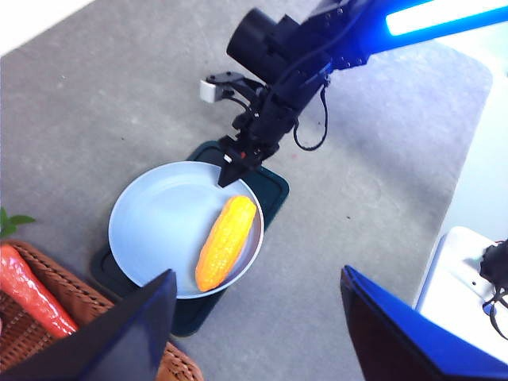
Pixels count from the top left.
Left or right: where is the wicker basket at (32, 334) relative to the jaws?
left
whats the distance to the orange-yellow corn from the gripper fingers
13.7 in
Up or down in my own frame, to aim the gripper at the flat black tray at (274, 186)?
down
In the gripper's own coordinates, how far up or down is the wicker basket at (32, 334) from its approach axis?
9.0 in down
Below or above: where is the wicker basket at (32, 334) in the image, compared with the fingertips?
below
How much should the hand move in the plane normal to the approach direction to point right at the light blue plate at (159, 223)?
5.6 in left, then 6.0 in down
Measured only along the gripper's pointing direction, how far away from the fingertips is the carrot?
8.7 in
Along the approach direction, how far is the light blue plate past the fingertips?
14.1 in
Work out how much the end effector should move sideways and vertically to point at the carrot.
9.7 in left, then 6.7 in down
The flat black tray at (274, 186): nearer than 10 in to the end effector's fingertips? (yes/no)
no
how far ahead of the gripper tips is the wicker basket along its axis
8.9 in
